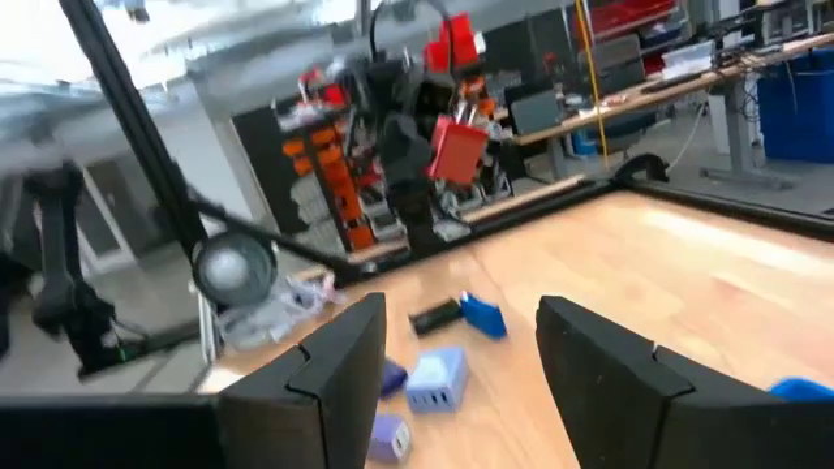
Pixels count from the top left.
The TCP, moving up or down in the tool frame to center on the light blue plug block, needs to go 193 millimeters down.
The along-axis distance from the fingertips to the light blue plug block works out to 199 millimeters.
